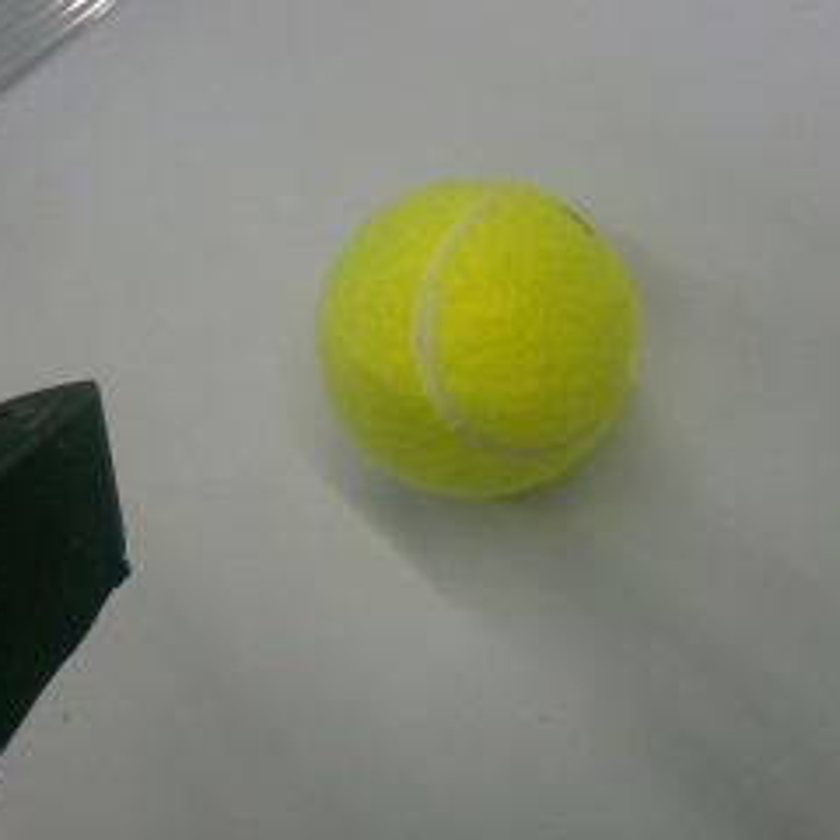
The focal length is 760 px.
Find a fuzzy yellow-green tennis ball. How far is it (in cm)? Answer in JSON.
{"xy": [474, 306], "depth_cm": 13.1}
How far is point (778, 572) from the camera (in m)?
0.158
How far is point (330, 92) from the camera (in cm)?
26.2
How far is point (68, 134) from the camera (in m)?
0.286
